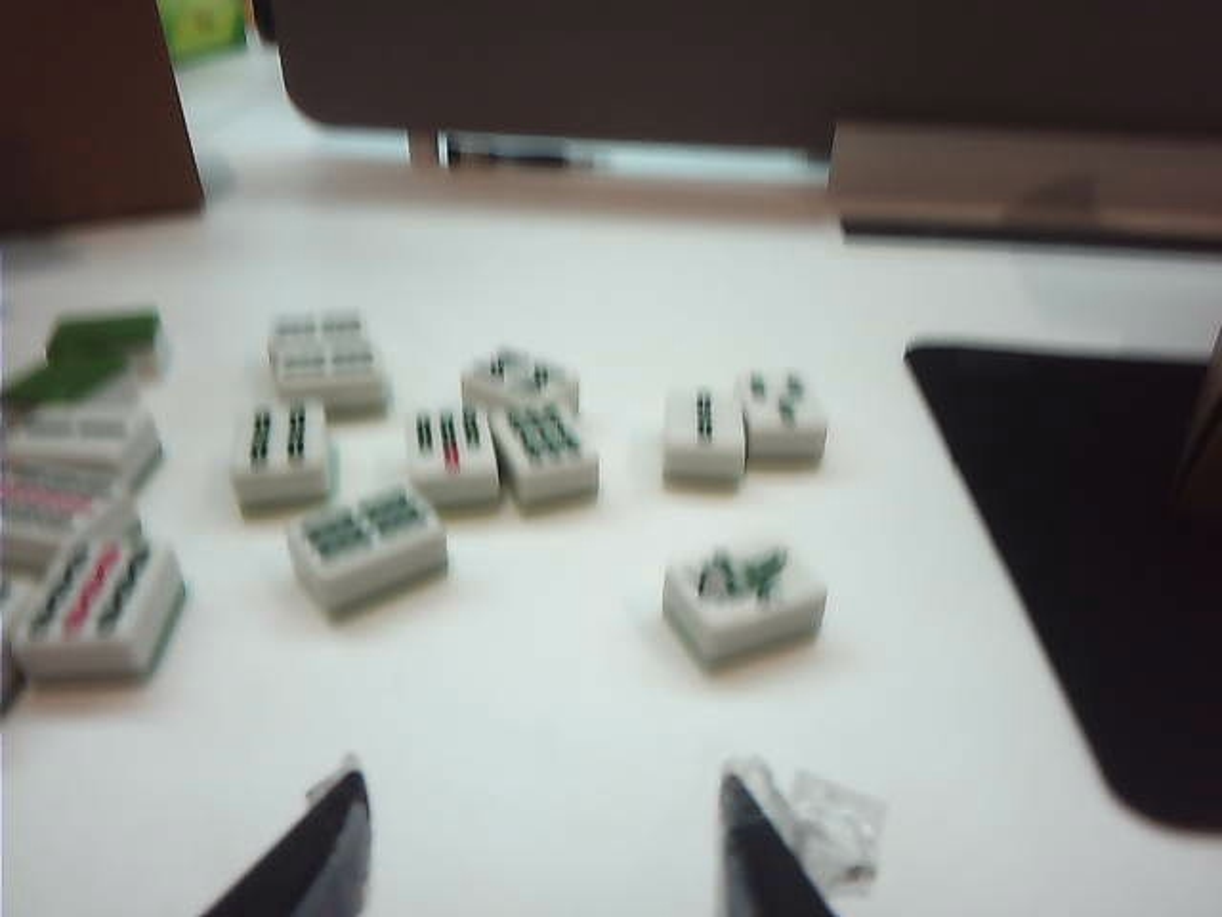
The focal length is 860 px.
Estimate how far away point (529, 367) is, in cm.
38.3
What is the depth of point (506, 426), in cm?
34.2
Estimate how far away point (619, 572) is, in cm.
30.5
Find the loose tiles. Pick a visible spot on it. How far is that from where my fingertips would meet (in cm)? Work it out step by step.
Where the fingertips would meet: pixel (542, 808), depth ~ 9.5 cm
Loose tiles: pixel (438, 470), depth ~ 31.6 cm
Ahead = object depth - fingertip depth = 31.6 - 9.5 = 22.1 cm
Right of the fingertips ~ -6.0 cm
Down from the fingertips ~ -3.4 cm
Straight-line distance = sqrt(ahead**2 + right**2 + down**2) = sqrt(22.1**2 + (-6.0)**2 + (-3.4)**2) = 23.2 cm
